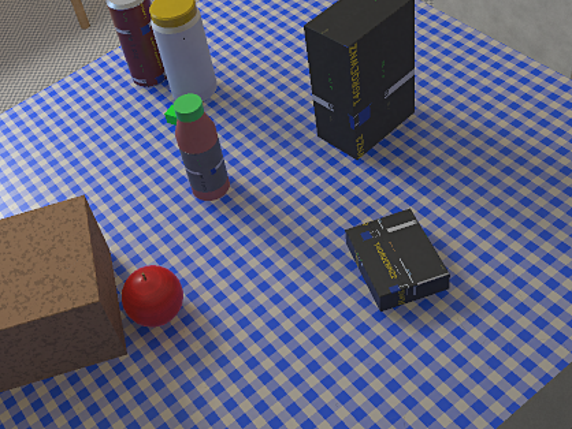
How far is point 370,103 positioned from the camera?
85.9 centimetres

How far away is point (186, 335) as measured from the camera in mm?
780

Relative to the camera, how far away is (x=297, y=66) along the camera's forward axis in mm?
1022

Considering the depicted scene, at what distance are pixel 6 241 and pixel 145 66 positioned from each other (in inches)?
13.35

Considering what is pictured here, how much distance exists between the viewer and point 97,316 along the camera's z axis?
715 millimetres

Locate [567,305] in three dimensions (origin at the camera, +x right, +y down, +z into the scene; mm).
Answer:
(258, 83, 757)

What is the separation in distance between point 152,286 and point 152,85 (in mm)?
365

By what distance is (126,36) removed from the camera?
0.962 metres

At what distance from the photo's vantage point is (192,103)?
80.4 centimetres

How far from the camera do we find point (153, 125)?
3.225ft

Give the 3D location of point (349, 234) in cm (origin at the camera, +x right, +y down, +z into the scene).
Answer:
(6.4, 2.0, 80.4)

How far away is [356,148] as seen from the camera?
887mm

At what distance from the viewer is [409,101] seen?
91.9 cm

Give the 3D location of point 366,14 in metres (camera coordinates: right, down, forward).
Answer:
(0.082, -0.206, 0.807)
